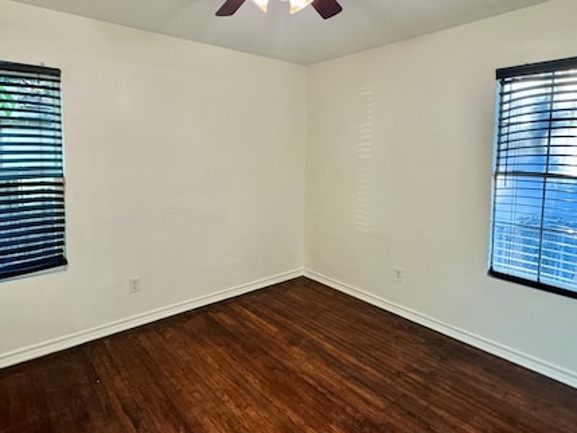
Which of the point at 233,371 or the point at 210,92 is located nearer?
the point at 233,371

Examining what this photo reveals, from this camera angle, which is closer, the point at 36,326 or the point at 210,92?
the point at 36,326

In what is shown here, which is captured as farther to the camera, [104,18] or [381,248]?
[381,248]

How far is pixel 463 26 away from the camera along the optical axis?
2571 mm

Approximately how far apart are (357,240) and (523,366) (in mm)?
1571

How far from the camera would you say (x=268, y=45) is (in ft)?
9.92

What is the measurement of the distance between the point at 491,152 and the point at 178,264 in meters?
2.72

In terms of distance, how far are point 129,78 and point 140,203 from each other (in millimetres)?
1021

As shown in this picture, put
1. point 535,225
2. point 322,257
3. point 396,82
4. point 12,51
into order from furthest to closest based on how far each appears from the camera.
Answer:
point 322,257, point 396,82, point 535,225, point 12,51

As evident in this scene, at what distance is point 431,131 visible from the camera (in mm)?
2882

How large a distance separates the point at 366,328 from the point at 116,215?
88.9 inches

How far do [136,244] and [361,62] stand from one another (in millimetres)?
2662

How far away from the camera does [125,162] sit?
270 cm

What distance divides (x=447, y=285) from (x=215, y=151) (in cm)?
232

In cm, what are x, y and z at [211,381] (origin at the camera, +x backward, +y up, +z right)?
(-235, -104, -50)

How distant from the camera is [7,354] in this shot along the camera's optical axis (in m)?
2.40

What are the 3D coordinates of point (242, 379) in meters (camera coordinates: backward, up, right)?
(-2.37, -1.04, -0.31)

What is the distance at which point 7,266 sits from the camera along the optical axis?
2.32 metres

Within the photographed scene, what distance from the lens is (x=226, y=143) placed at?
3290 millimetres

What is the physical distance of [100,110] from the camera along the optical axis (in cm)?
251

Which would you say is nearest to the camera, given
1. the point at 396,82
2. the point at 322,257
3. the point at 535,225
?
the point at 535,225

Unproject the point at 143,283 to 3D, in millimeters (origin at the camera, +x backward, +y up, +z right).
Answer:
(-2970, -545, -1244)

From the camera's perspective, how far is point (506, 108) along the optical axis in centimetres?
249
